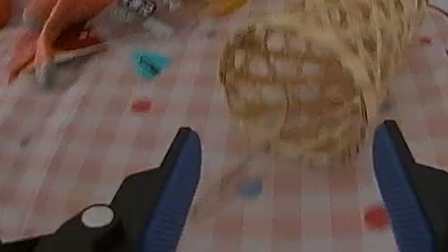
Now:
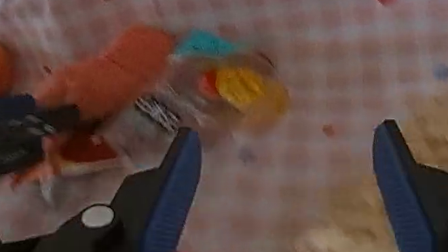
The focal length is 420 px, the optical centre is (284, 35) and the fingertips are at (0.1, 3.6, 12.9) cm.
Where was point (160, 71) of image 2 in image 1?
out of view
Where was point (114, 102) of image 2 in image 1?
[100, 5]
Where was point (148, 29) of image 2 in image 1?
out of view
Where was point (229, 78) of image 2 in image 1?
out of view
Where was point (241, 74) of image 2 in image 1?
out of view
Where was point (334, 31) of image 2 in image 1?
out of view
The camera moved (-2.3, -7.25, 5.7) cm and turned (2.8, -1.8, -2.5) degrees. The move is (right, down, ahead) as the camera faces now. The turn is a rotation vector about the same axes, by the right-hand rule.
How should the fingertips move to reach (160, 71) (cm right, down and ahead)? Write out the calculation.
In image 1: out of view, so can't triangulate
Estimated depth ≈ 33.2 cm
Right of the camera ≈ -10.2 cm
Down from the camera ≈ 2.9 cm
From the fingertips = (right, down, depth) - fingertips = (-10.2, 2.9, 33.2) - (0.1, 3.6, 12.9) = (-10.3, -0.7, 20.3) cm
Is that point where the fingertips would close? no
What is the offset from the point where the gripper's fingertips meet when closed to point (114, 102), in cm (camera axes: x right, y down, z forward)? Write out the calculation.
In image 1: (100, 5)
Lens distortion: too large to triangulate
Estimated depth ≈ 30.3 cm
Right of the camera ≈ -13.2 cm
Down from the camera ≈ 5.2 cm
From the fingertips = (right, down, depth) - fingertips = (-13.2, 5.2, 30.3) - (0.1, 3.6, 12.9) = (-13.3, 1.6, 17.4) cm
Is that point where the fingertips would close? no
